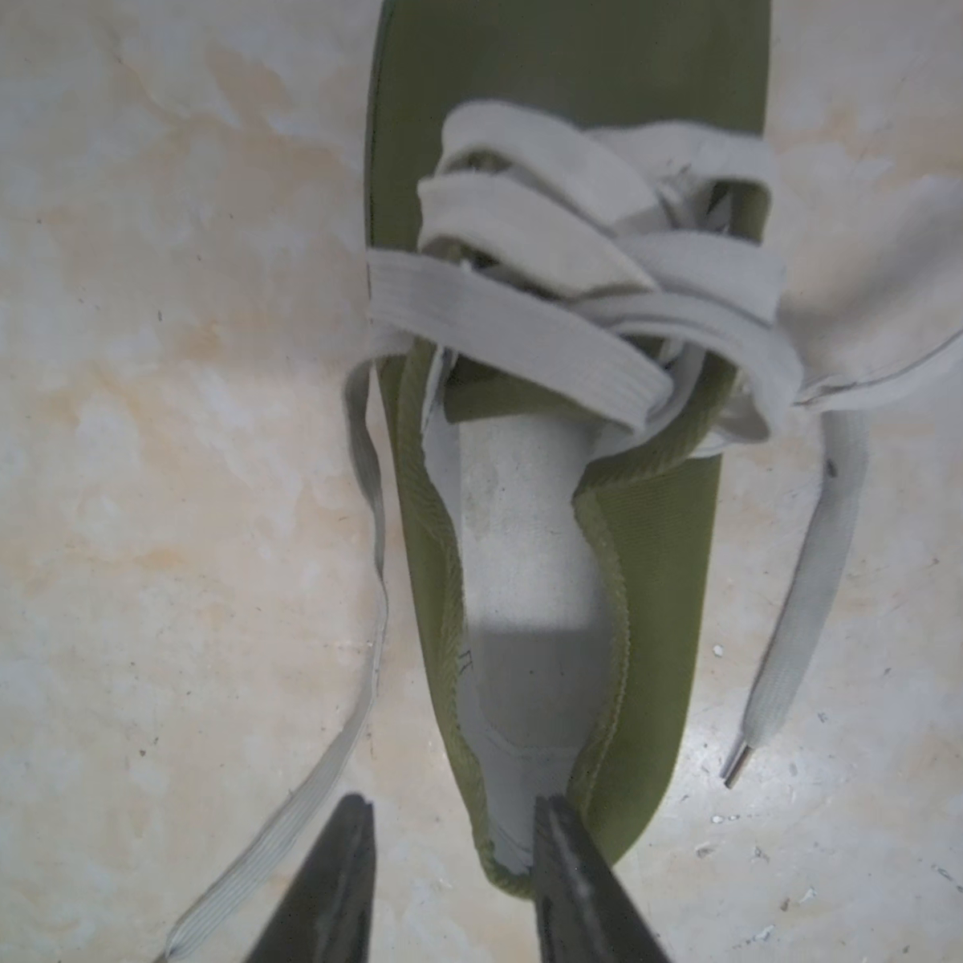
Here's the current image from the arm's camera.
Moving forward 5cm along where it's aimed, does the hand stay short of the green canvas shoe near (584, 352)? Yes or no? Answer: no
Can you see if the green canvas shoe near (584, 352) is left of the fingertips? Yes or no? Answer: no
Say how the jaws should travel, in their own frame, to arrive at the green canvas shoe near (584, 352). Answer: 2.4cm to the right; 7.0cm up; 2.6cm forward
